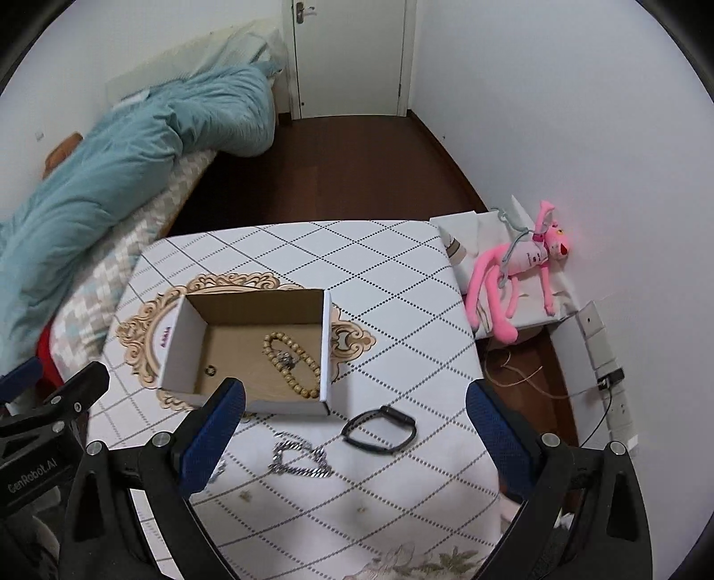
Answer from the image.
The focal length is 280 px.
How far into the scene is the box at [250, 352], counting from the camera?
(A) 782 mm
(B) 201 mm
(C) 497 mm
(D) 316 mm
D
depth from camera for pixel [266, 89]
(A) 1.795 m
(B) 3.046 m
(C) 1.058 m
C
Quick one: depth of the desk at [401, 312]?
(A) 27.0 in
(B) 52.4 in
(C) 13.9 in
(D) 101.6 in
C
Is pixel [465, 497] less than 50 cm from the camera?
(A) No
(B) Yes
B
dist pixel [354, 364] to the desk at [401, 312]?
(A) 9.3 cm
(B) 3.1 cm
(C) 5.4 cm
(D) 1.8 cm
A
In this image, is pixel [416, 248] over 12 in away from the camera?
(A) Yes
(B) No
A
